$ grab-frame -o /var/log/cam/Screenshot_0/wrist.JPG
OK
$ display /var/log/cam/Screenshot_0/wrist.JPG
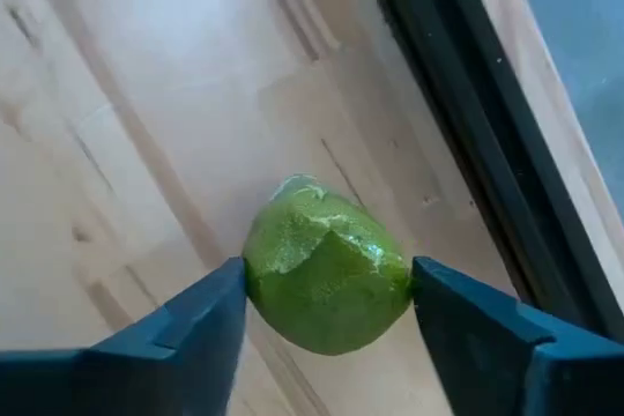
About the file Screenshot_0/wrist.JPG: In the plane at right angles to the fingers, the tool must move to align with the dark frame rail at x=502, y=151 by 5 centimeters right and 3 centimeters up.
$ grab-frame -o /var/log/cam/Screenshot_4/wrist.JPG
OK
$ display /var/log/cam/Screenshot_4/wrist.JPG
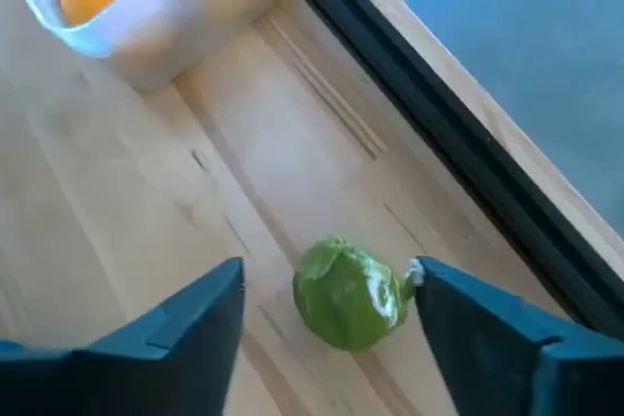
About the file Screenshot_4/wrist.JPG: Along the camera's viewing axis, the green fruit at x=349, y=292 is 15 centimeters out.
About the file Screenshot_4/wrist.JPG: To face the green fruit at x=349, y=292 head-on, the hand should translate 1 centimeter right and 3 centimeters down.
